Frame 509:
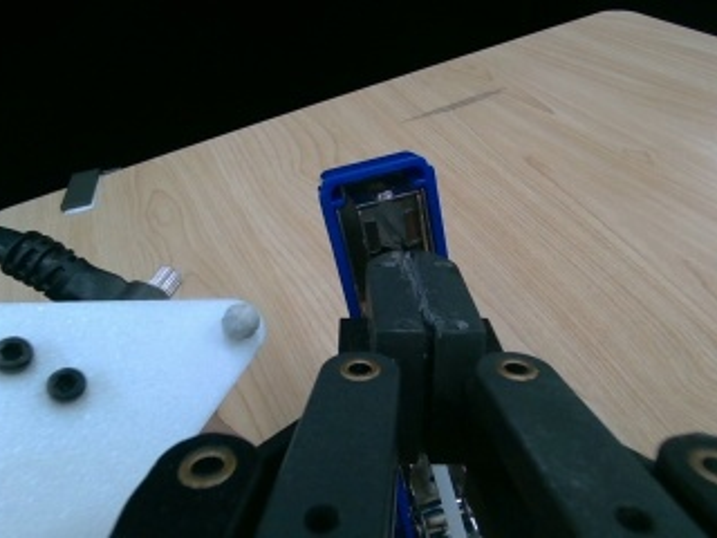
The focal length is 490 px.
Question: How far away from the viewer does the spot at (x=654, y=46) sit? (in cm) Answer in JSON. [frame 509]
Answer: {"answer_cm": 40.7}

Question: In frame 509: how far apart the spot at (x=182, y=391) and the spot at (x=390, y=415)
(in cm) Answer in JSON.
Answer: {"answer_cm": 2.5}

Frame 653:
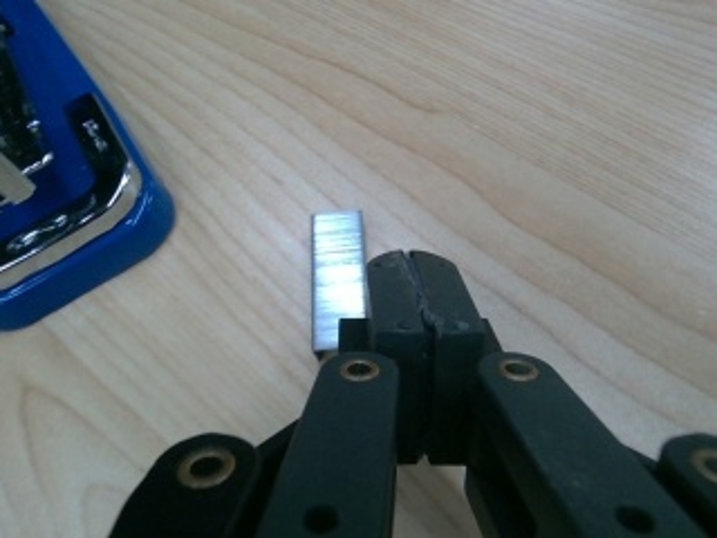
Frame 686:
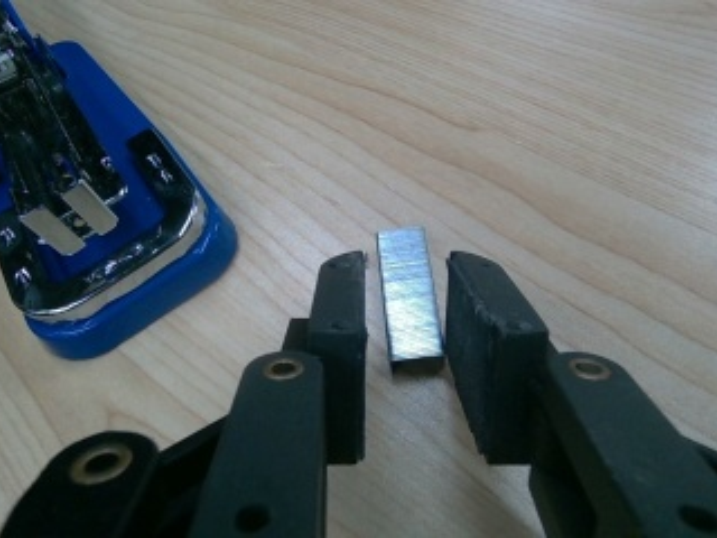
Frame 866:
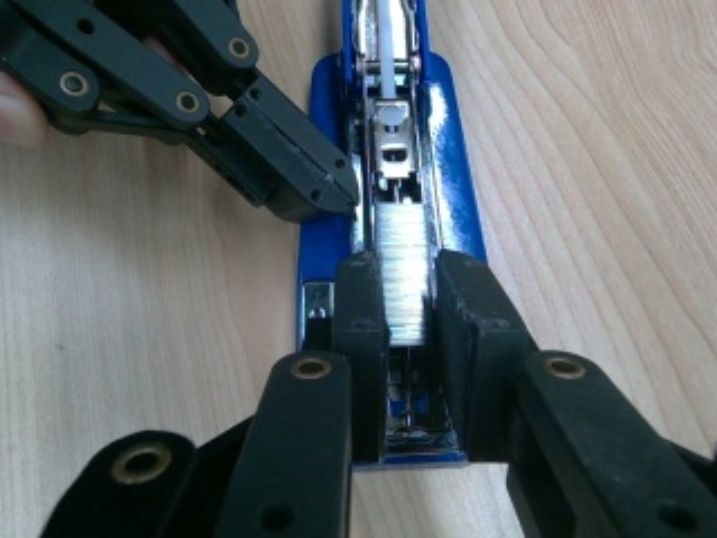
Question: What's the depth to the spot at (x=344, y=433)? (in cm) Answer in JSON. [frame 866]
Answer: {"answer_cm": 5.8}

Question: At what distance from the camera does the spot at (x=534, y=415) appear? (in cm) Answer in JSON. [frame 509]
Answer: {"answer_cm": 6.2}

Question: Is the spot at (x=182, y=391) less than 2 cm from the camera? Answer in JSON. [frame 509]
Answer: {"answer": false}

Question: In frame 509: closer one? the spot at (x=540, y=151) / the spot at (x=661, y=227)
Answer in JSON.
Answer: {"answer": "spot at (x=661, y=227)"}

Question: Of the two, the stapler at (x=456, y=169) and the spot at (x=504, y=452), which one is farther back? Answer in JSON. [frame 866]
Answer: {"answer": "stapler at (x=456, y=169)"}

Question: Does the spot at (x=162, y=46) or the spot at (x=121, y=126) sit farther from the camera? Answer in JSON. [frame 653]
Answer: {"answer": "spot at (x=162, y=46)"}

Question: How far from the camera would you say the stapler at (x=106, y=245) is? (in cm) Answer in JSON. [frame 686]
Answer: {"answer_cm": 12.9}

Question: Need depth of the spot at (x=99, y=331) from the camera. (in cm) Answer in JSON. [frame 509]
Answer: {"answer_cm": 6.2}

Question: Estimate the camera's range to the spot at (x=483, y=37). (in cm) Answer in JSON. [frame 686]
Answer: {"answer_cm": 17.6}

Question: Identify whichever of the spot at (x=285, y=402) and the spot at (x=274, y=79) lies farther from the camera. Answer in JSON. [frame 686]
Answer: {"answer": "spot at (x=274, y=79)"}

